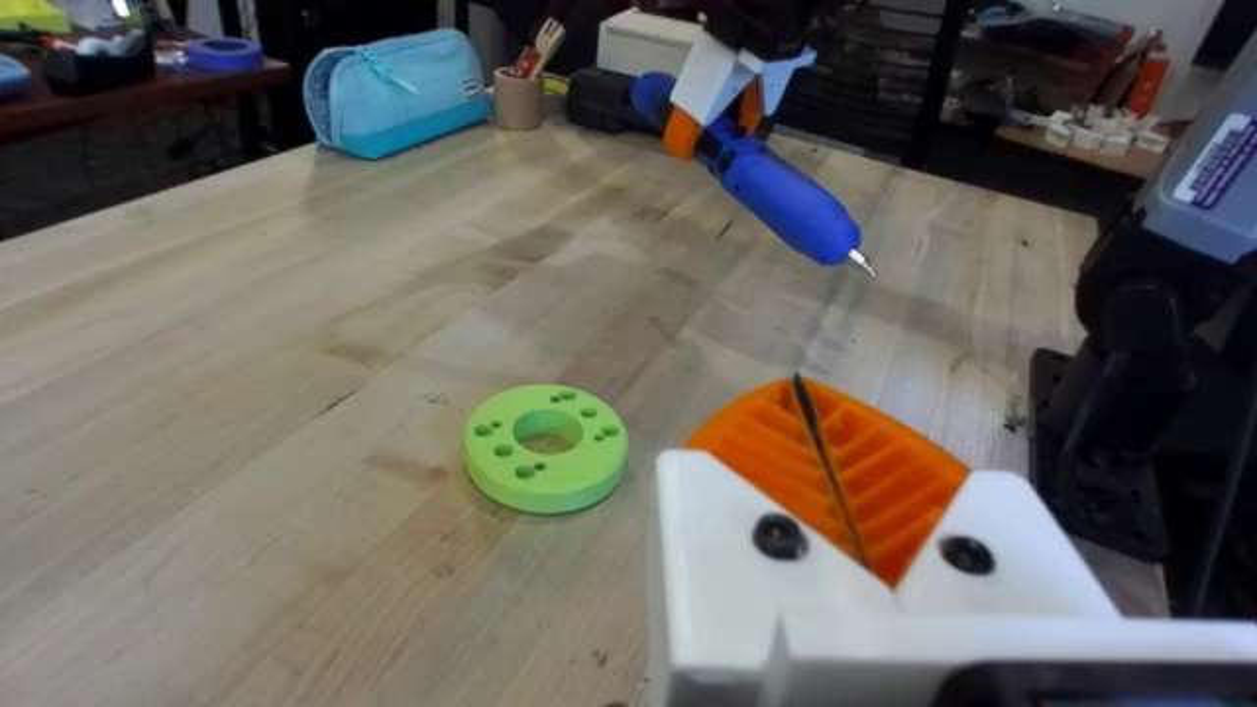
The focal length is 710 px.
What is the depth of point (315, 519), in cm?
35.8
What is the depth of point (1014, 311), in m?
0.64
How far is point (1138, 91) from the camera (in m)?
1.59
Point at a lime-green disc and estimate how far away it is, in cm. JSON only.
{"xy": [543, 482], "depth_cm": 37.2}
